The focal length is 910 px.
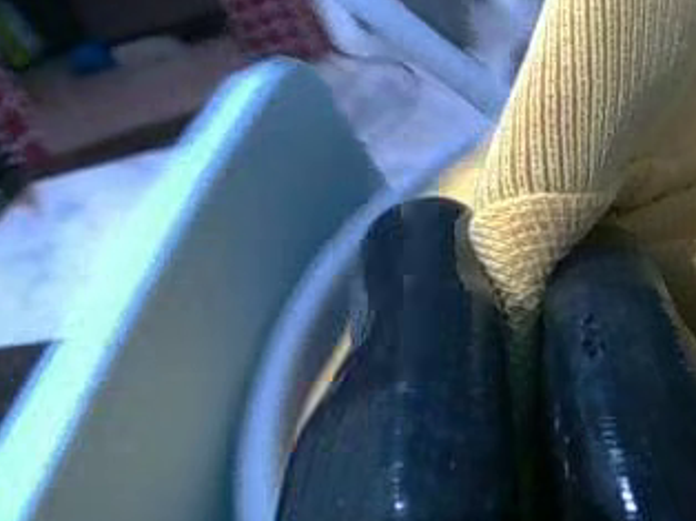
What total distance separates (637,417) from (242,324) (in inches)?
12.31

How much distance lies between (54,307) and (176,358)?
1.822ft

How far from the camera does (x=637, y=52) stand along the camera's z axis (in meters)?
0.079

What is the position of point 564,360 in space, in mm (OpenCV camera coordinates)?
(17, 8, 68)

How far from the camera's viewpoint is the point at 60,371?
0.991ft

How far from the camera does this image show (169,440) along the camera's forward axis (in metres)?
0.314

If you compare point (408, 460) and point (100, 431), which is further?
point (100, 431)

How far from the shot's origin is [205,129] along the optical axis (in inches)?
15.96

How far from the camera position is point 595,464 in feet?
0.200

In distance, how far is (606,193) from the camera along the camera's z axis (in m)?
0.080

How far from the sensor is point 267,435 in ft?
1.068

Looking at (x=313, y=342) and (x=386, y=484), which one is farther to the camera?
(x=313, y=342)

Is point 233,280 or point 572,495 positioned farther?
point 233,280

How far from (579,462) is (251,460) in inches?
10.52

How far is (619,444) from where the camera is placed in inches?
2.39

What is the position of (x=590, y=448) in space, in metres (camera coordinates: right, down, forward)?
(0.017, 0.013, 0.062)

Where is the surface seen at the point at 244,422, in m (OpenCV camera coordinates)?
(-0.037, 0.059, 0.338)

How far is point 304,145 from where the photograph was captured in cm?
44.6

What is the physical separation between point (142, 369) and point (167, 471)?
35 mm

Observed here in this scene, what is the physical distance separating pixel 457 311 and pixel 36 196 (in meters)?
1.021

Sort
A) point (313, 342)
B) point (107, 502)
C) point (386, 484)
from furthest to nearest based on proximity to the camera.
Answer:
point (313, 342)
point (107, 502)
point (386, 484)

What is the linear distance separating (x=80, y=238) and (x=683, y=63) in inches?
34.86

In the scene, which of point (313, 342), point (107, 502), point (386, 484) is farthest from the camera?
point (313, 342)
